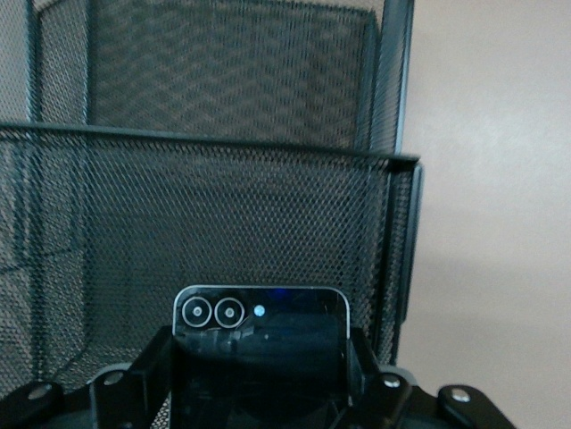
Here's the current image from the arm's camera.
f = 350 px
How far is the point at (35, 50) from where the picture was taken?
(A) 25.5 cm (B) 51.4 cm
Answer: A
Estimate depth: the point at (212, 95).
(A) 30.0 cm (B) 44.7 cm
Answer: A
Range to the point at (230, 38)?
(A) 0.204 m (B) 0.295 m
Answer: B
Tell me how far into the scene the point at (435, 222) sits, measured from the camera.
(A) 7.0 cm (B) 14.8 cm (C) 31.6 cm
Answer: C
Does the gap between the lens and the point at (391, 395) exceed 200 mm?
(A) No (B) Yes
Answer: A
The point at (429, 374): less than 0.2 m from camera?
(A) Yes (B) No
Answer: B
